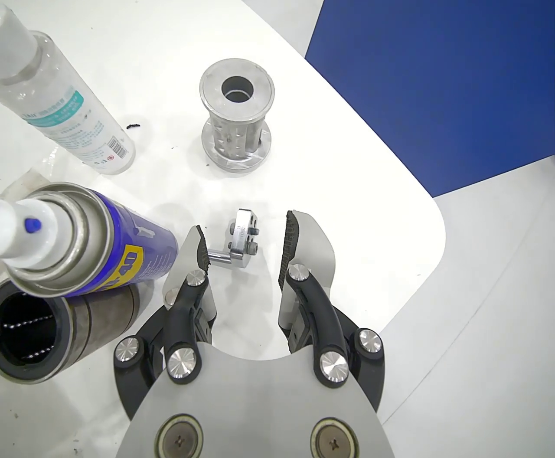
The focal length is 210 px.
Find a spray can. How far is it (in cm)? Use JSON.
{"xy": [68, 240], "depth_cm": 6.8}
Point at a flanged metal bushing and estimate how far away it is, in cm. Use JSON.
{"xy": [237, 91], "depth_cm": 13.0}
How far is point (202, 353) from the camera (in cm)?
6.3
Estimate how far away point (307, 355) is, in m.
0.063
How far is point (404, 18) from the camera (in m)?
0.383
